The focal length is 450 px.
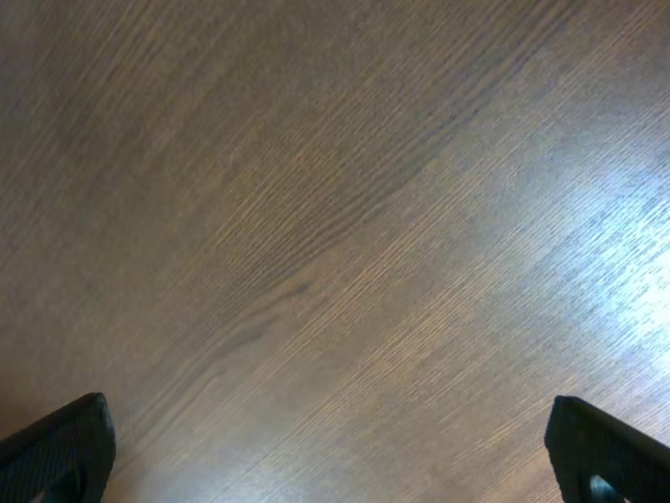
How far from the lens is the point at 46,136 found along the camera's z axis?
30.1cm

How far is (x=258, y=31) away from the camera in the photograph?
27.4cm

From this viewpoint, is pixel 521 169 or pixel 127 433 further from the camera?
pixel 127 433

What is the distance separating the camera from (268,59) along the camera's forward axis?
0.279 metres

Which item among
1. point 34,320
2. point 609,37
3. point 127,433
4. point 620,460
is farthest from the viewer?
point 127,433

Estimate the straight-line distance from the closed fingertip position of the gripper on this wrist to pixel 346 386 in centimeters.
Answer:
25.3

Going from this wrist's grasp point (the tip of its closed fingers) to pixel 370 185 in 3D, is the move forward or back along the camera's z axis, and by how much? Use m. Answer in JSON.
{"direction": "forward", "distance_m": 0.201}

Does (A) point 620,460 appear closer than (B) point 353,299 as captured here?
Yes

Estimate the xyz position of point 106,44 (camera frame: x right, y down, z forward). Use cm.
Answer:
(-14.4, -13.1, 28.2)

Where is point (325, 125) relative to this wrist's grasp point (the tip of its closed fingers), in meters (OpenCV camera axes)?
(-0.005, -0.115, 0.193)

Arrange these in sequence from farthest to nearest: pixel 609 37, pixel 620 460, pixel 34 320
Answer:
pixel 34 320
pixel 609 37
pixel 620 460

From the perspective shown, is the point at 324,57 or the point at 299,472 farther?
the point at 299,472

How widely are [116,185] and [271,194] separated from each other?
107 millimetres

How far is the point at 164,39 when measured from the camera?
0.279 metres

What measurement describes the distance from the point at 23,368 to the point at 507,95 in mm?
405

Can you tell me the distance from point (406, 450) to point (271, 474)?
0.112 m

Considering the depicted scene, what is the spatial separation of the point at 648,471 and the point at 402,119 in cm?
24.6

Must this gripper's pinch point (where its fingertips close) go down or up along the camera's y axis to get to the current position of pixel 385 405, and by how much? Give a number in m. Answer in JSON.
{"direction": "down", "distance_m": 0.082}

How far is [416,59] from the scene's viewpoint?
27.3cm

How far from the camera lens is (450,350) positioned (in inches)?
12.81

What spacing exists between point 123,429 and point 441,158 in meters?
0.322

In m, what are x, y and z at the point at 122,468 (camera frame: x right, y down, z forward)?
(-0.178, 0.181, 0.375)

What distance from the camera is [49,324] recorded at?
34.1cm

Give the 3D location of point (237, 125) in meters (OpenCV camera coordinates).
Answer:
(-0.062, -0.081, 0.291)

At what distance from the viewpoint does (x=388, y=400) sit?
340 millimetres

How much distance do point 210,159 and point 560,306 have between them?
0.845 feet

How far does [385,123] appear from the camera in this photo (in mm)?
285
